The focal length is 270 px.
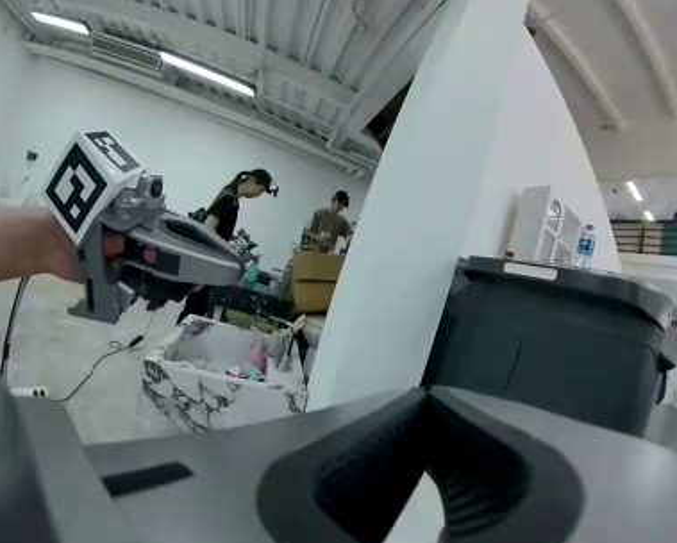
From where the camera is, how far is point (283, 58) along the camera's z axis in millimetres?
2333

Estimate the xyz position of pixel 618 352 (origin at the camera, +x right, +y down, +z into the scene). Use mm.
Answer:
(489, 166, 306)

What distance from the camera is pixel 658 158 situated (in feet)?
7.534

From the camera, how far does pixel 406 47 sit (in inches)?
55.00

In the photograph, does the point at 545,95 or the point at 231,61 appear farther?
the point at 231,61

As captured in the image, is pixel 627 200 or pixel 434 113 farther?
pixel 627 200

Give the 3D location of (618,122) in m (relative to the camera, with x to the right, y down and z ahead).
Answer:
(5.276, -3.021, 2.911)

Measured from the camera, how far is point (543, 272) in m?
0.420

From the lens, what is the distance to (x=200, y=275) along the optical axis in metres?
0.244

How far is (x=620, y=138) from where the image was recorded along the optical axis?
117.55 inches

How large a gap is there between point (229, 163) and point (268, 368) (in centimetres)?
363.3

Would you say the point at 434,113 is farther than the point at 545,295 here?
Yes

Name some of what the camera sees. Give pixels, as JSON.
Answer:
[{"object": "box", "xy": [224, 367]}]

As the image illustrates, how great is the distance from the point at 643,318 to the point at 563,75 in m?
5.529

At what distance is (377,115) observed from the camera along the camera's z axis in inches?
97.65

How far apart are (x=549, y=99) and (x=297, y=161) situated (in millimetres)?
3372

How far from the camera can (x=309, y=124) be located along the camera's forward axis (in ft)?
11.605

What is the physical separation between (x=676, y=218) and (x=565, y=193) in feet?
11.565
